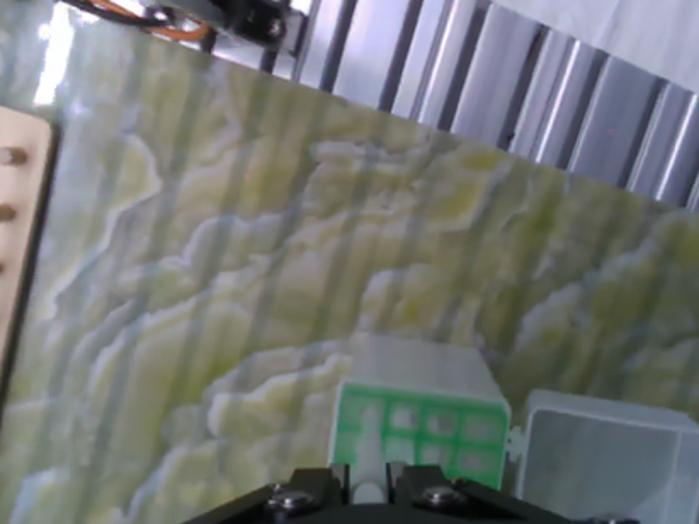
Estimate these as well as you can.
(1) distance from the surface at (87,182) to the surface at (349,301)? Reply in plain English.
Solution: About 18.9 cm.
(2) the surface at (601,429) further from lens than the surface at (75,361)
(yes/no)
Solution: No.
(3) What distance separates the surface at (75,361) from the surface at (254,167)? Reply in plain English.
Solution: 18.1 cm
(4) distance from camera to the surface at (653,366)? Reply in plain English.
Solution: Around 49.8 cm.
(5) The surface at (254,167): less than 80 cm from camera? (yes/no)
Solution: Yes.
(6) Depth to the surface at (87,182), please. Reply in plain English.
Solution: The surface at (87,182) sits about 51.4 cm away.
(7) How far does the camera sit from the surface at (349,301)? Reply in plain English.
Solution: 51.0 cm from the camera.
